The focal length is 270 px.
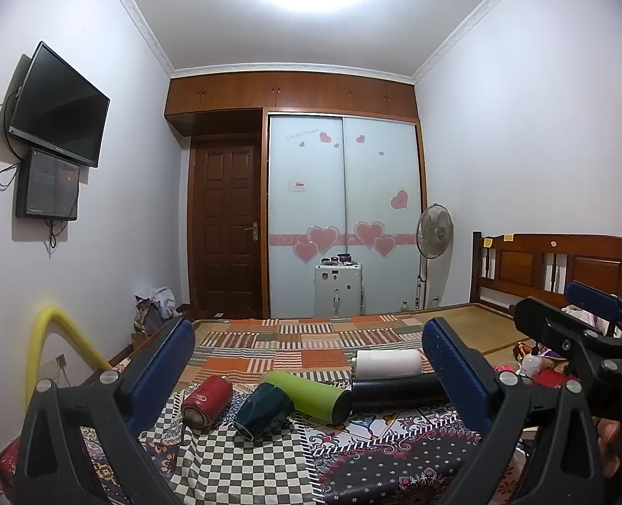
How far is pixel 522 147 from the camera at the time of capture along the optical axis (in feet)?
3.833

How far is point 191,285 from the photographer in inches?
113.07

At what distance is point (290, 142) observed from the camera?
2.343 meters

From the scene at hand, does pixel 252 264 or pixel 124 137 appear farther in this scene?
pixel 252 264

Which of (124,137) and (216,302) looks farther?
(216,302)

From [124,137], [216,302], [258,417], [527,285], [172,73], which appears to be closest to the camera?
[258,417]

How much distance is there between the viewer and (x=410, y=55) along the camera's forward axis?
76.84 inches

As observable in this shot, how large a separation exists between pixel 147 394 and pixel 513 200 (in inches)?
72.22

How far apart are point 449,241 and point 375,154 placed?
105.1 centimetres

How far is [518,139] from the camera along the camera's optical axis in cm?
118.8

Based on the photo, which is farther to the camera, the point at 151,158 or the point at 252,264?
the point at 252,264

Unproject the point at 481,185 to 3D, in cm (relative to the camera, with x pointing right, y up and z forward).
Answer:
(121.3, 46.2, 162.8)

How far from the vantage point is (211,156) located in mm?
2832

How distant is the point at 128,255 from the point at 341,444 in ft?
6.454

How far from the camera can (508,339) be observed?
3.333 feet

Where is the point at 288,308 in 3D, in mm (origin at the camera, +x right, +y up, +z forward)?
(-204, -503, 2408)

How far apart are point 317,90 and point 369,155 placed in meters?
0.828

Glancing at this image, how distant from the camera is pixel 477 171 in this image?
1656 millimetres

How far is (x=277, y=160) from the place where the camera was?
2343mm

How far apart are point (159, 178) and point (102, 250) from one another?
112.0cm

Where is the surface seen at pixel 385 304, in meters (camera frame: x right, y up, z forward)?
(0.694, -0.493, 2.475)

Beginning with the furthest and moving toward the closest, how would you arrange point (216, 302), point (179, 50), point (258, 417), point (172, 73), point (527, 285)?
point (216, 302) > point (172, 73) > point (179, 50) > point (527, 285) > point (258, 417)

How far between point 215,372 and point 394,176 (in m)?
2.246
